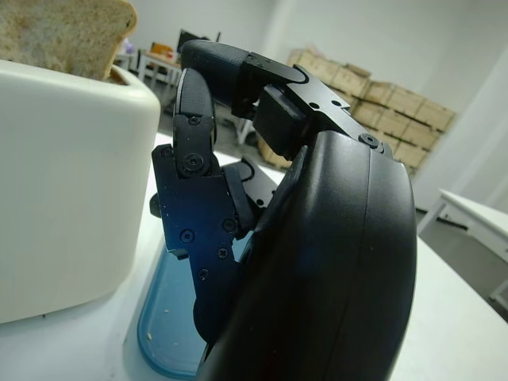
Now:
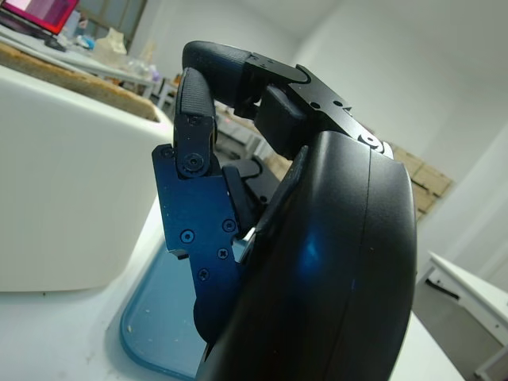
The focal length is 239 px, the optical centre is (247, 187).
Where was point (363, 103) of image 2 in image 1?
[355, 43]
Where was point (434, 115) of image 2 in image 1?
[432, 44]
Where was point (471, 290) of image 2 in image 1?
[485, 221]
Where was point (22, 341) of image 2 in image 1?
[29, 377]
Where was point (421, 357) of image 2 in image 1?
[452, 299]
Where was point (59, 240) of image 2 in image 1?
[39, 257]
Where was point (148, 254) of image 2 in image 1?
[155, 246]
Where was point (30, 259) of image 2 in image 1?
[13, 284]
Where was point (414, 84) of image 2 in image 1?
[408, 12]
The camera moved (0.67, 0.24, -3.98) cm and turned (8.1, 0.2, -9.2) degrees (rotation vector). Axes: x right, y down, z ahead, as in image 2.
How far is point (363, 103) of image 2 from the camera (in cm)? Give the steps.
In image 1: (355, 43)
Lens distortion: small
With the camera's turn undone = (355, 43) rotated by (-8.1, -0.2, 9.2) degrees = (365, 103)
Disparity in x = 365 - 363 = 2 px, too small to triangulate
Estimated depth ≈ 310.4 cm
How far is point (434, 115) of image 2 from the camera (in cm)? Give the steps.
In image 1: (432, 44)
Lens distortion: small
With the camera's turn undone = (432, 44) rotated by (-8.1, -0.2, 9.2) degrees = (436, 115)
Disparity in x = 436 - 434 = 2 px, too small to triangulate
Estimated depth ≈ 303.5 cm
